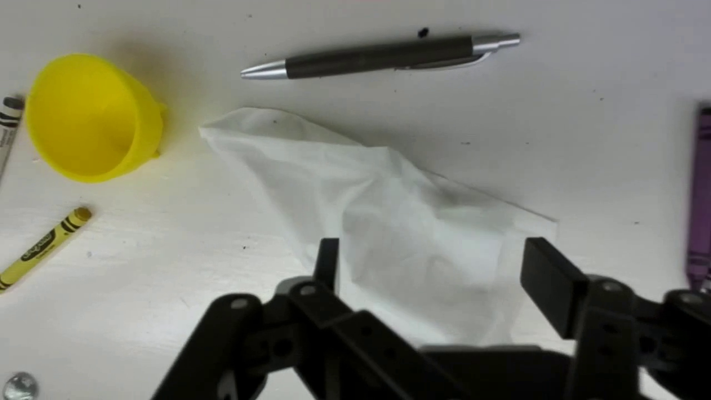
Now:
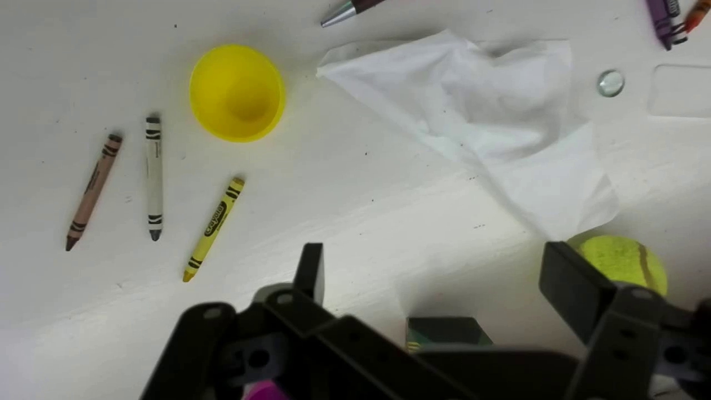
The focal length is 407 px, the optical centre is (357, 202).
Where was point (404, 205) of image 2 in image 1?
hidden
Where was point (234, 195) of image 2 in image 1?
[69, 229]
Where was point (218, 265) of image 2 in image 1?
[33, 293]
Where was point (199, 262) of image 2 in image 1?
[6, 285]
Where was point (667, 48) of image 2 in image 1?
hidden
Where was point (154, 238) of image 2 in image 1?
out of view
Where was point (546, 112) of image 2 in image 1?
[489, 300]
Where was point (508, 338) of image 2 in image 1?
out of view
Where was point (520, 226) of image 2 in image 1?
out of view
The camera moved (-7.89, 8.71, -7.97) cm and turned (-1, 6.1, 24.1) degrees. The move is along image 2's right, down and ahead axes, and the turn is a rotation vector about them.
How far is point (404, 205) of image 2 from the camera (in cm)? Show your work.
Match in image 1: hidden, so can't triangulate
Depth by eye ≈ 30.9 cm
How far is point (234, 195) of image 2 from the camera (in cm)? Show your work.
Match in image 1: (69, 229)
Lens distortion: small
Without the rotation = (69, 229) rotated by (1, -6.1, -24.1) degrees = (40, 358)
Shift in x = 40 - 234 = -194 px
Pixels from centre = 40 - 357 = -317 px
Depth = (focal length × move right - pixels from centre × move ahead) / shift = (407 × (-7.89) - (-317) × (-7.97)) / (-194) = (-3211.23 - 2526.49) / (-194) = -5737.72 / (-194) = 29.6 cm
